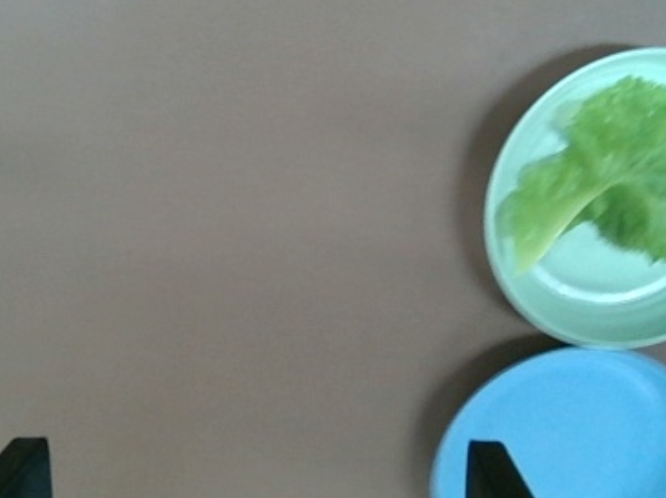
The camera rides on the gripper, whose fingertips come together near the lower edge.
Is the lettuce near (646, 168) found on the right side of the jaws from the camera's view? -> yes
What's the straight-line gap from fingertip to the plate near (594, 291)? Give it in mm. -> 383
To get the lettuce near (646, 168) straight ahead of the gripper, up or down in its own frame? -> up
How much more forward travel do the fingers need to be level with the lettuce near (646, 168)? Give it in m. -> 0.294
